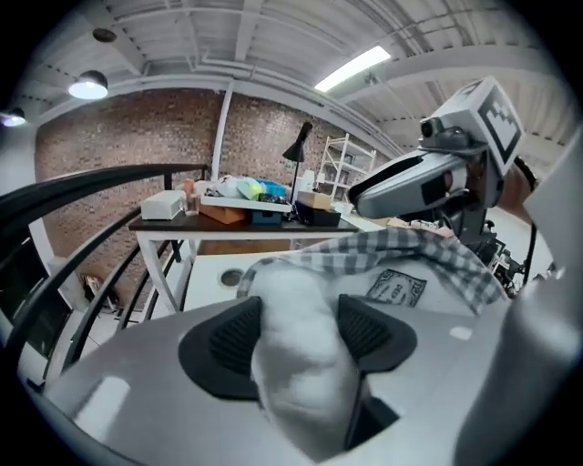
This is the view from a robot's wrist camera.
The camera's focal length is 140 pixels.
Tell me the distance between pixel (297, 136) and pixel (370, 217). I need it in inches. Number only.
119.7
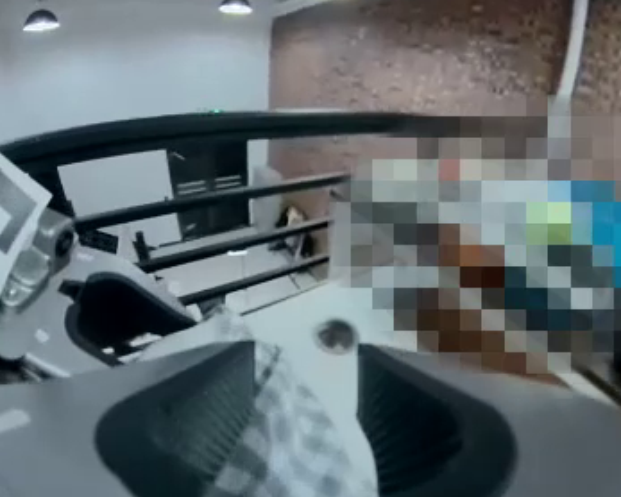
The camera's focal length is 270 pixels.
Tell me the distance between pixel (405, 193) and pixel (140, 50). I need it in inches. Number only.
225.6
